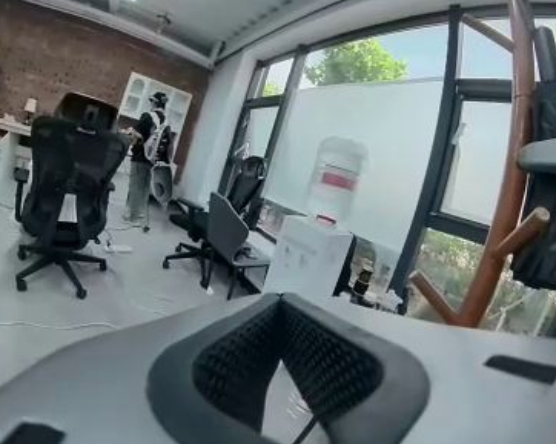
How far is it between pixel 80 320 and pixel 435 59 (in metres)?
2.76

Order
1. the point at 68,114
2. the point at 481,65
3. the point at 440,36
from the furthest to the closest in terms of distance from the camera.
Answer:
the point at 440,36, the point at 481,65, the point at 68,114

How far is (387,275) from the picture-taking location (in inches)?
58.66

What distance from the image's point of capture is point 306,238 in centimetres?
117.3

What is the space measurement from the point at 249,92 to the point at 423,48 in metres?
2.31

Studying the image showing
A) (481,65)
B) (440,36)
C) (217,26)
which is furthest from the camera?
(217,26)

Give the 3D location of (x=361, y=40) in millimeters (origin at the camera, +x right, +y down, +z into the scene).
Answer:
(781, -1627, 1654)

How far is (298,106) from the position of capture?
222.0 cm

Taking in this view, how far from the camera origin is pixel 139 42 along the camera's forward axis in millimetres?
2576

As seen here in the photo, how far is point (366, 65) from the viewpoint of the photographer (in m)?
1.64

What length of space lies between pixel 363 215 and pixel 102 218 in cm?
173.3

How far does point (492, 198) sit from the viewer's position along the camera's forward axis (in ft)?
3.28

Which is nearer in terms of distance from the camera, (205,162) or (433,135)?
(433,135)

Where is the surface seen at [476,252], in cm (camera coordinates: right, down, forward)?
(109.9, 20.9, 107.8)

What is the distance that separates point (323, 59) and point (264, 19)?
987 millimetres

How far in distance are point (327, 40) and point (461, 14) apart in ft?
4.36

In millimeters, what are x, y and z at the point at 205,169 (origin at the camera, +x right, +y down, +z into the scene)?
(-1009, -703, 3052)

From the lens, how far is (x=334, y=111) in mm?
1878

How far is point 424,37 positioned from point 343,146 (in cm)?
125.4

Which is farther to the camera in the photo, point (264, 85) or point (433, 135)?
point (264, 85)

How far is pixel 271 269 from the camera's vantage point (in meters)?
1.32

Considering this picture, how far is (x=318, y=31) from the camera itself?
6.053ft

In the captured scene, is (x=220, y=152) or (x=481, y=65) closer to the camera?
(x=481, y=65)
